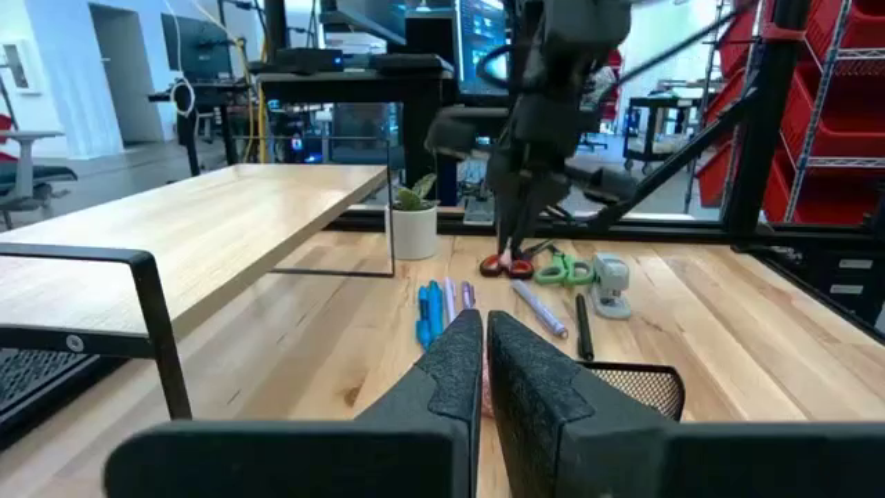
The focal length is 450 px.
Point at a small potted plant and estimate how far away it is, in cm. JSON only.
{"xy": [412, 213], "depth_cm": 63.6}
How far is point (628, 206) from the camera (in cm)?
73.9
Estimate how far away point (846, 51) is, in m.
1.61
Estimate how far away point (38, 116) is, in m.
3.99
